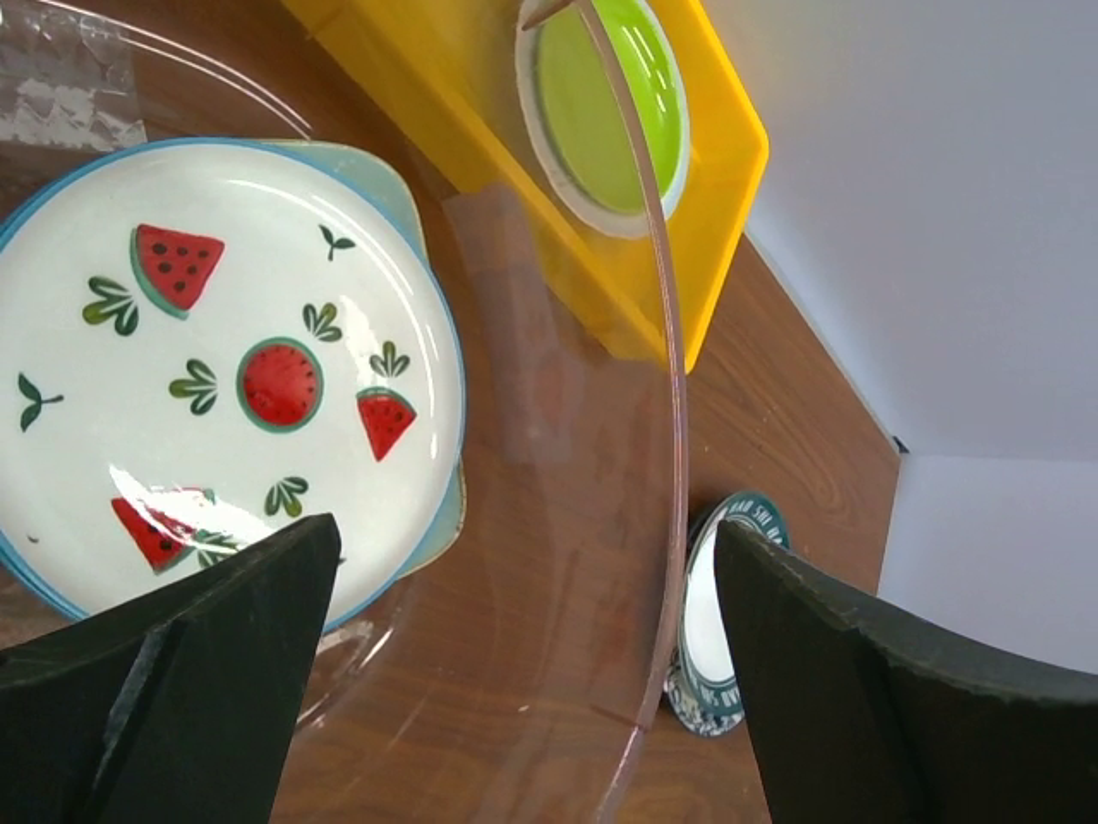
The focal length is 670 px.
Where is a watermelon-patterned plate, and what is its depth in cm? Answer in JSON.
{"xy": [230, 356], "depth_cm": 27.5}
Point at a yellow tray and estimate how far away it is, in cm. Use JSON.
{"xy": [433, 60], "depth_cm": 31.9}
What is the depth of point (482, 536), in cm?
42.6
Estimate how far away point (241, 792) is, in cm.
10.1
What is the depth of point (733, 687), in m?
0.611
